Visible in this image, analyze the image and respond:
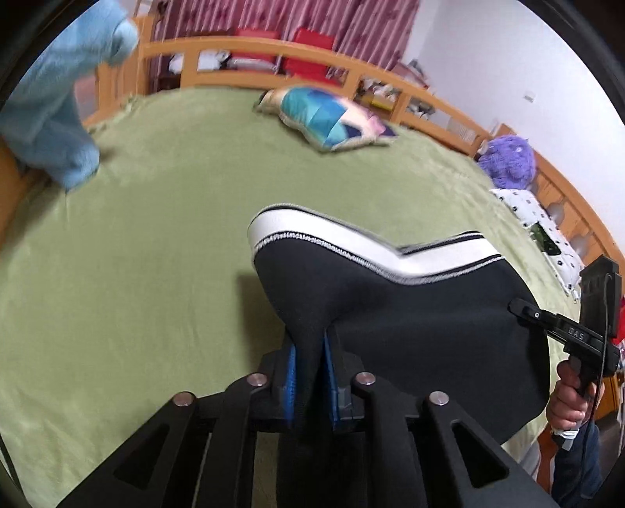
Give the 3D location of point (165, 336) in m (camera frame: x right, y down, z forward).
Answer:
(-0.130, 0.059, 0.182)

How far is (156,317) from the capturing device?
19.0 cm

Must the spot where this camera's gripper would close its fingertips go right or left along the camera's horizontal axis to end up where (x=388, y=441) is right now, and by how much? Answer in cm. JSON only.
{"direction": "right", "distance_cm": 2.1}

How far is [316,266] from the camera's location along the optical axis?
0.150 meters

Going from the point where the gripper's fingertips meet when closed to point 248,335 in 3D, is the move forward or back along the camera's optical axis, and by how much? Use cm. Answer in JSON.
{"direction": "forward", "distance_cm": 7.7}

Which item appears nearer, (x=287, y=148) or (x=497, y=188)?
(x=287, y=148)

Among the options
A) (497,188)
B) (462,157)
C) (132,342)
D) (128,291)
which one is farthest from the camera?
(462,157)

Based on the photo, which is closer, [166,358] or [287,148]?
[166,358]

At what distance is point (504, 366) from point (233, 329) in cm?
26.3

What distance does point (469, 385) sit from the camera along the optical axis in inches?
5.87

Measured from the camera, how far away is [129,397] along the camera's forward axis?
0.136 metres

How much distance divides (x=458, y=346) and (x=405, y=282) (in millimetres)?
73

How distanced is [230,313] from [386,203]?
1.151 feet

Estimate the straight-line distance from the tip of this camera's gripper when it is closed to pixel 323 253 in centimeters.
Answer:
5.3

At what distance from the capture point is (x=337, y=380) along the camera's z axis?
0.078m

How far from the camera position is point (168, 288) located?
211 millimetres

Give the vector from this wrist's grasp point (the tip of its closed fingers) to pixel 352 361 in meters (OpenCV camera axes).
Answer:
(0.017, 0.001, -0.040)

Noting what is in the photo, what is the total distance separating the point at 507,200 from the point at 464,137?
60.9 centimetres

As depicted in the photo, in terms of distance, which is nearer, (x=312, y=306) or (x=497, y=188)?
(x=312, y=306)

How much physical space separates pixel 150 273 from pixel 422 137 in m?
1.218

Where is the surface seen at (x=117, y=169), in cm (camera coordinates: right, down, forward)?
(-35.3, -18.5, 30.4)

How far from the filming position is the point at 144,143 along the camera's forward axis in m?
0.379

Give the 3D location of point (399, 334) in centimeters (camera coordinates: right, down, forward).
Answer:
(6.0, 4.3, 15.2)

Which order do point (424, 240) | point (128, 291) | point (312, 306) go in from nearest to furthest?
point (312, 306) → point (128, 291) → point (424, 240)

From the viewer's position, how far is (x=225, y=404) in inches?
2.56

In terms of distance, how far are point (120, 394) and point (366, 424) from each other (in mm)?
198

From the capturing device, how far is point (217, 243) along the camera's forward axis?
0.867 feet
